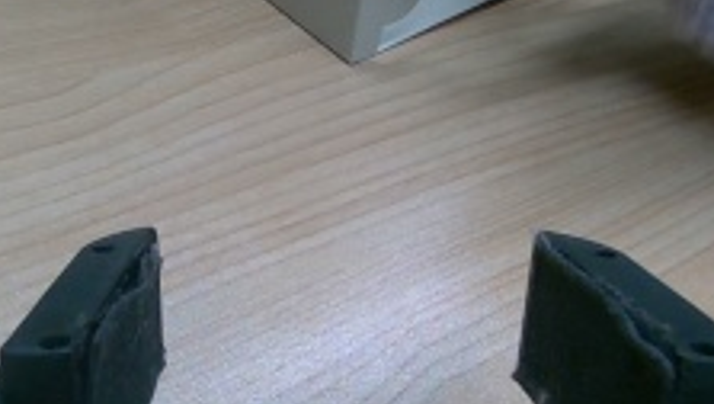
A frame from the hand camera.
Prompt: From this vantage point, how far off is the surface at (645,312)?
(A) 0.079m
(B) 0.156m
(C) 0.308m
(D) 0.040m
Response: A

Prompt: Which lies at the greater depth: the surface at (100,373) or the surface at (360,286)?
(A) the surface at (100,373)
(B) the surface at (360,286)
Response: B

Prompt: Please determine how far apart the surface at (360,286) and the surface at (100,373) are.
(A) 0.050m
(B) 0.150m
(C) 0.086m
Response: C

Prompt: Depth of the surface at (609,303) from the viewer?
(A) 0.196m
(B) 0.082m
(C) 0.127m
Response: B

